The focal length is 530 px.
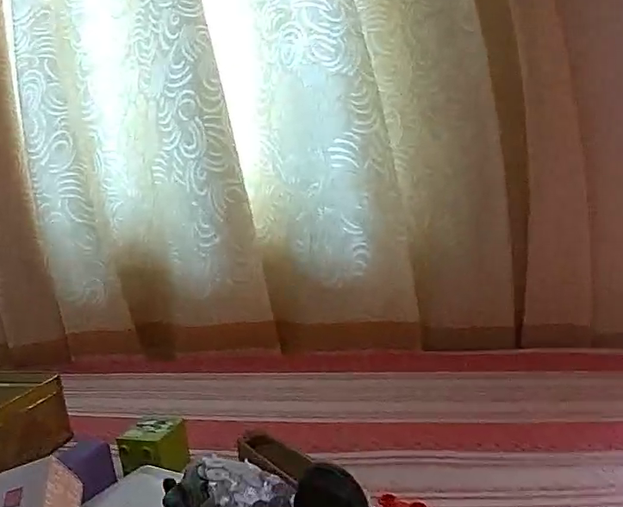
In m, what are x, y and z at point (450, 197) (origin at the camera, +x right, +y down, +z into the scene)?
(0.140, -0.062, 0.527)

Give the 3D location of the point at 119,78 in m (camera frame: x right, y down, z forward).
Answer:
(-0.210, -0.211, 0.560)

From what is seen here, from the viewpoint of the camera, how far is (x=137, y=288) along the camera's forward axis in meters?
0.58

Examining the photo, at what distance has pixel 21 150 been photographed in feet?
1.80

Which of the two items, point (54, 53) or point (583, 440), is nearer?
point (583, 440)

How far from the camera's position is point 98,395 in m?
0.47

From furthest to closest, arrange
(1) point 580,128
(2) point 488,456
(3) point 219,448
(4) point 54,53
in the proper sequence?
(4) point 54,53
(1) point 580,128
(3) point 219,448
(2) point 488,456

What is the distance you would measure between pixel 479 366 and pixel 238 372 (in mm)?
237

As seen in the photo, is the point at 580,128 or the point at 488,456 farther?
the point at 580,128

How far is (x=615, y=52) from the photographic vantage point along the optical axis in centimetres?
46.7

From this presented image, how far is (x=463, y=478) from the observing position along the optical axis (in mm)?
281

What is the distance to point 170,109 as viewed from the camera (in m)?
0.52

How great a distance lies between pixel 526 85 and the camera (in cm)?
48.0

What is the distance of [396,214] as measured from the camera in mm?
526

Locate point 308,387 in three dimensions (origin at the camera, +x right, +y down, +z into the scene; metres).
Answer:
(-0.002, 0.116, 0.451)

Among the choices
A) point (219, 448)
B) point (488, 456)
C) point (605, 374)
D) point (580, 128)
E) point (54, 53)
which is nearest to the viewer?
point (488, 456)

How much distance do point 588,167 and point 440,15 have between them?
0.688 ft

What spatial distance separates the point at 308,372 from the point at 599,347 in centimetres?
32.8

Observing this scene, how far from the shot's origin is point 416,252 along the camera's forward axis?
0.55 metres

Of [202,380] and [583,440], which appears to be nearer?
[583,440]

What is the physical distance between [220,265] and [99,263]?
13.9 centimetres

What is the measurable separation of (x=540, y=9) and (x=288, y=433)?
18.59 inches

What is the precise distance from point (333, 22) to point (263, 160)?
16.4 centimetres
